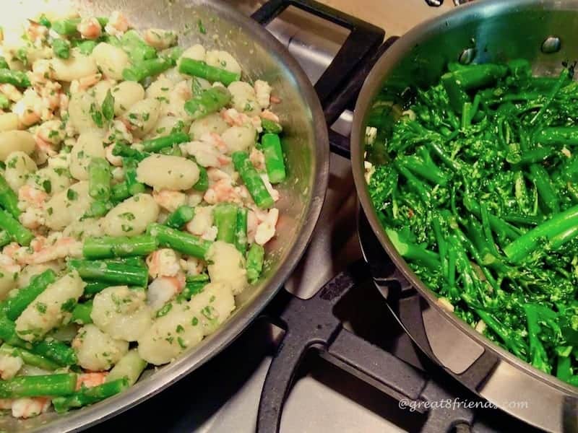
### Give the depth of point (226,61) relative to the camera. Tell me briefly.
Point (226,61) lies at roughly 18.9 inches from the camera.

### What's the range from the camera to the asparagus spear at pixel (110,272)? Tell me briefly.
The distance between the lens and the asparagus spear at pixel (110,272) is 15.3 inches.

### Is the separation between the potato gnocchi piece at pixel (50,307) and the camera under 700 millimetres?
Yes

